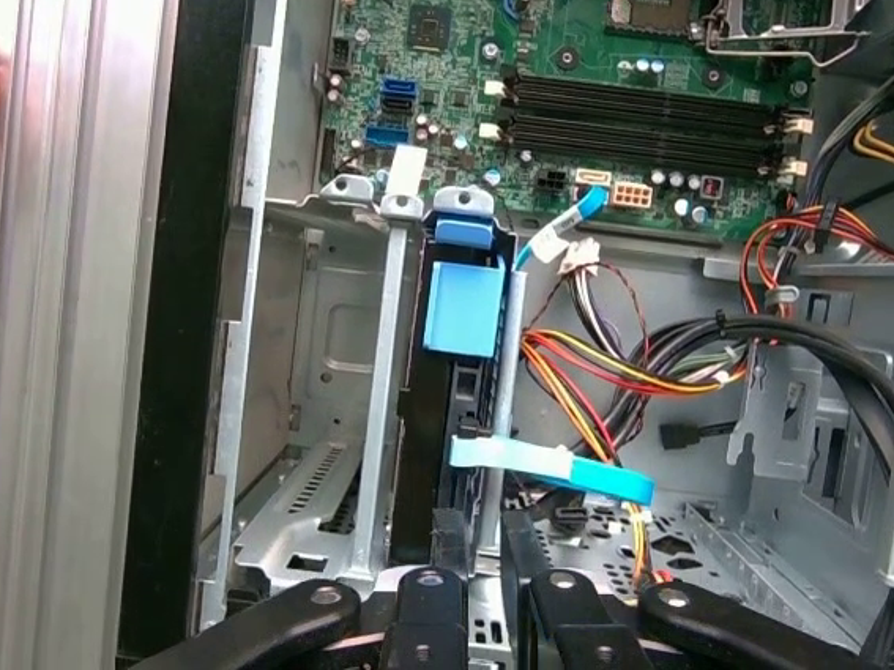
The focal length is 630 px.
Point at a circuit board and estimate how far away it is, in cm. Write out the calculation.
Location: (437, 22)
Edge pixels: (335, 25), (809, 81)
Size in pixels = √((809 − 335)² + (81 − 25)²) = 477 px
True size ≈ 24.6 cm
Distance = focal length × true size ÷ size in pixels = 630 × 24.6 ÷ 477 = 32.5 cm
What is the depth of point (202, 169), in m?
0.168
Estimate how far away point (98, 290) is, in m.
0.348
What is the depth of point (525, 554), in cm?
12.7
